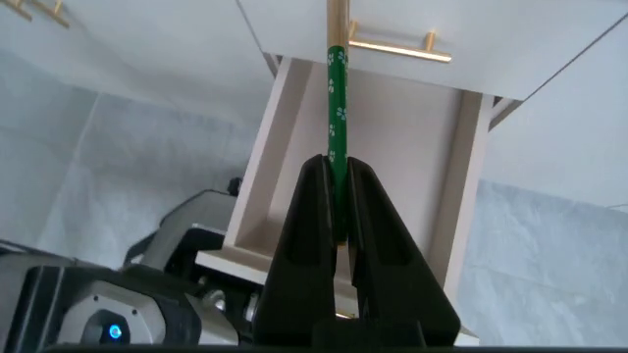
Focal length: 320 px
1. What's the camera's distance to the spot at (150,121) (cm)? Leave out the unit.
114.1
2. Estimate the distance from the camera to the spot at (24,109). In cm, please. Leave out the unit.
97.3
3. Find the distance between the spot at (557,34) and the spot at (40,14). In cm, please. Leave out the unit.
83.4
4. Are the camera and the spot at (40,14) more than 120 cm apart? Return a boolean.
False
